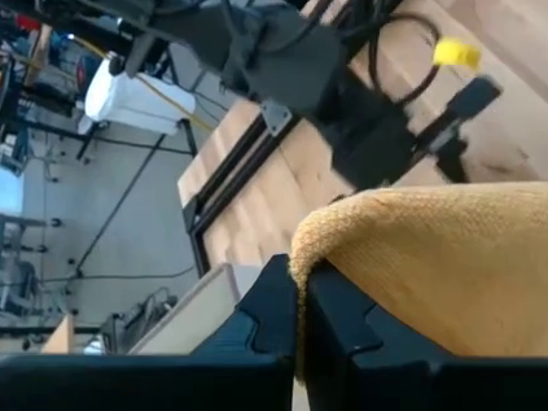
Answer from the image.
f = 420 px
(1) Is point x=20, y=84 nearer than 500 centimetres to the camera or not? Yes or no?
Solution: Yes.
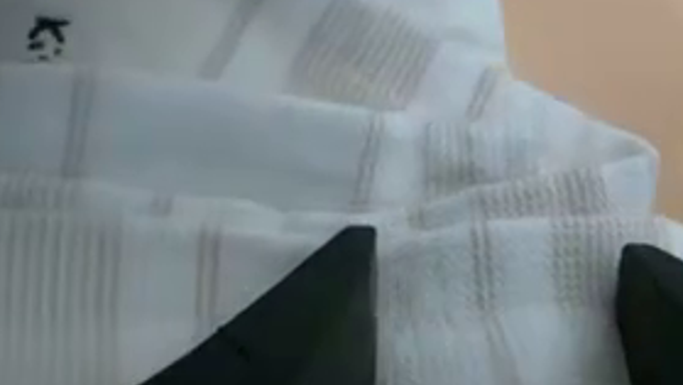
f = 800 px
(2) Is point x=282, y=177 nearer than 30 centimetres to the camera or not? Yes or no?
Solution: Yes.
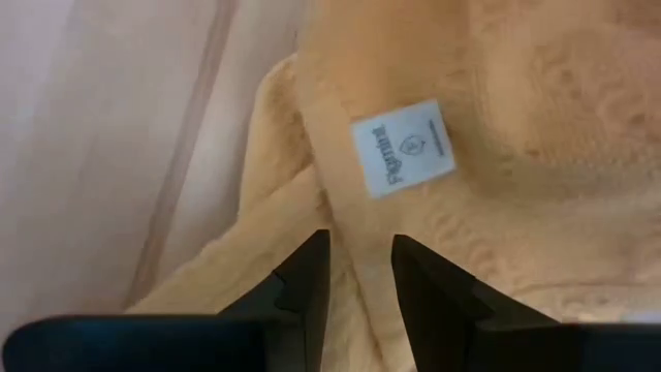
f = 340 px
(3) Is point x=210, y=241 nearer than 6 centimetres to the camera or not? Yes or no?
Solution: No.
